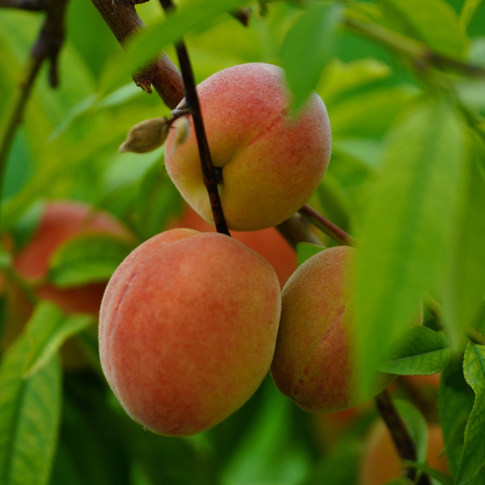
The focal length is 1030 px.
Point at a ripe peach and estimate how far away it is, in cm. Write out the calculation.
Pixel: (187, 329)
Opposite edges: (154, 431), (219, 235)
Apparent span = √((219 - 154)² + (431 - 235)²) = 206 px
Real span ≈ 7.4 cm
Depth = focal length × real span / apparent span = 1030 × 7.4 / 206 = 37.0 cm
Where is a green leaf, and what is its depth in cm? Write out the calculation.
Pixel: (408, 226)
Opposite edges: (364, 389), (440, 100)
Apparent span = √((440 - 364)² + (389 - 100)²) = 299 px
Real span ≈ 8.4 cm
Depth = focal length × real span / apparent span = 1030 × 8.4 / 299 = 28.9 cm
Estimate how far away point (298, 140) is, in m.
0.381
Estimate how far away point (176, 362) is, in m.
0.361
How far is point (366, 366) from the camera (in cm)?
28.0
